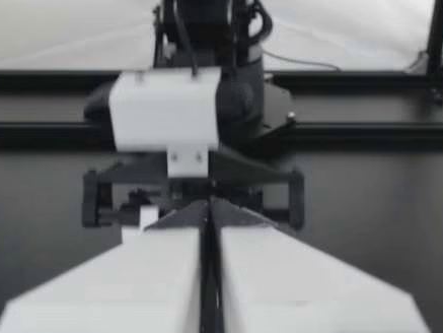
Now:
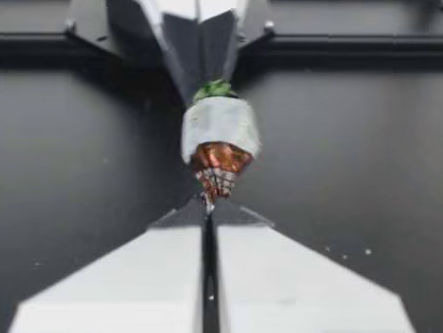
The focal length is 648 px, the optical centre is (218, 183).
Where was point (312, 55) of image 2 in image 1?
[327, 139]
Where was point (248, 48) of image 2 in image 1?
[274, 133]
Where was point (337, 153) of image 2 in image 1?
[344, 213]
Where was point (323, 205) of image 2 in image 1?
[333, 250]
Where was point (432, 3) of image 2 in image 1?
[428, 98]
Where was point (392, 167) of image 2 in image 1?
[388, 223]
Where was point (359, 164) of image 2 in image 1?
[362, 221]
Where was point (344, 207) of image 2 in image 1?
[348, 252]
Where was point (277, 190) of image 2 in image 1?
[296, 239]
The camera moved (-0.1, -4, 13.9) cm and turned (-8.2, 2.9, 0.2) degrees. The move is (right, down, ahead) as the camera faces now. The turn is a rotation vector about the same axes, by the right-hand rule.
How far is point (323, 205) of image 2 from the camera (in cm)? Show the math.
Same point in image 1: (333, 250)
Lens distortion: small
With the camera's turn undone = (333, 250) rotated by (8.2, -2.9, -0.2) degrees = (299, 156)
Shift in y = 156 - 205 = -49 px
Pixels from centre = 156 - 183 = -27 px
Depth = (focal length × move down - pixels from centre × move ahead) / shift = (648 × (-4) - (-27) × 13.9) / (-49) = (-2592 - (-375.3)) / (-49) = -2216.7 / (-49) = 45.2 cm
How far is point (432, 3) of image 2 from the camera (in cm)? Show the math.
Same point in image 1: (428, 98)
Lens distortion: small
With the camera's turn undone = (428, 98) rotated by (8.2, -2.9, -0.2) degrees = (397, 3)
Shift in x = 397 - 432 = -35 px
Pixels from centre = 397 - 218 = 179 px
Depth = (focal length × move right - pixels from centre × move ahead) / shift = (648 × (-0.1) - 179 × 13.9) / (-35) = (-64.8 - 2488.1) / (-35) = -2552.9 / (-35) = 72.9 cm
